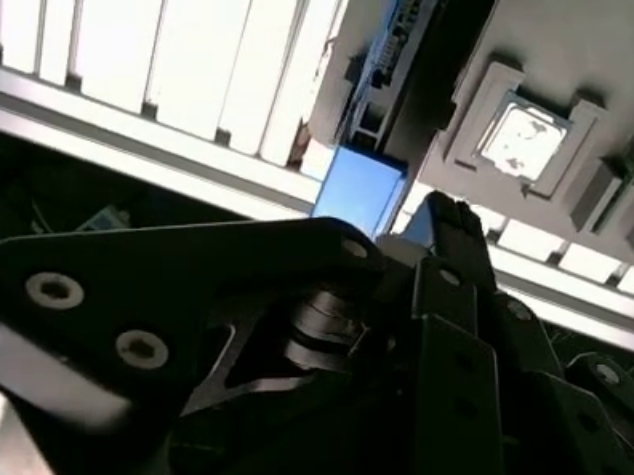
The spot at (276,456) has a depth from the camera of 74mm.
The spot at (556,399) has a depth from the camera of 92mm.
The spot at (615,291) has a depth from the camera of 363mm.
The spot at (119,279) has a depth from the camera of 85mm.
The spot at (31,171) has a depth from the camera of 1328mm.
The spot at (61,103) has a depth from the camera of 352mm.
